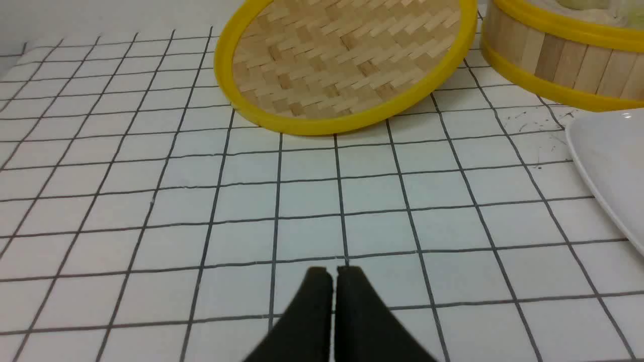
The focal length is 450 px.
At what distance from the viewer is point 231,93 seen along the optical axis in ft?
1.41

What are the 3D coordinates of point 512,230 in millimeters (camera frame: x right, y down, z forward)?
(125, 29, 301)

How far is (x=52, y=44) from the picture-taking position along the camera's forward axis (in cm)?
56.1

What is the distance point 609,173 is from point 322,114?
0.22 metres

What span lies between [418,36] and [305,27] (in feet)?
0.40

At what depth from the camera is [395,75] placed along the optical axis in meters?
0.40

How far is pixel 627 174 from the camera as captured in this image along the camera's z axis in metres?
0.33

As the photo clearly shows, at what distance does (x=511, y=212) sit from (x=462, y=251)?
0.170 ft

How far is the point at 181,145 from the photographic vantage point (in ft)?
1.29

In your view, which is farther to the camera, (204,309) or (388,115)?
(388,115)

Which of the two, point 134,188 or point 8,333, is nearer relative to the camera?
point 8,333

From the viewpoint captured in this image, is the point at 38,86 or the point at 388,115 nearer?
the point at 388,115

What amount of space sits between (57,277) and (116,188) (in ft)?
0.28

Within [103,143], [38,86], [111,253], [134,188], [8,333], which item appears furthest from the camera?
[38,86]

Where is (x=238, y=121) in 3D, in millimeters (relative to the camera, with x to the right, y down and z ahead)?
(-78, -60, 414)

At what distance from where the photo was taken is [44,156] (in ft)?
1.28

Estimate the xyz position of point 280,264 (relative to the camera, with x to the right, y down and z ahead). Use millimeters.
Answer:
(-27, 50, 290)

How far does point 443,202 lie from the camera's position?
12.71 inches

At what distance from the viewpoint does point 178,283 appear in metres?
0.28

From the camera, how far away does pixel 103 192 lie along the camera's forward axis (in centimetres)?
35.2

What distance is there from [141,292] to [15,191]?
0.16 meters

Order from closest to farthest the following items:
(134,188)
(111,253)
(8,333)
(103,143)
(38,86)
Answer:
(8,333)
(111,253)
(134,188)
(103,143)
(38,86)

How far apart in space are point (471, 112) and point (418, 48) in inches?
3.00
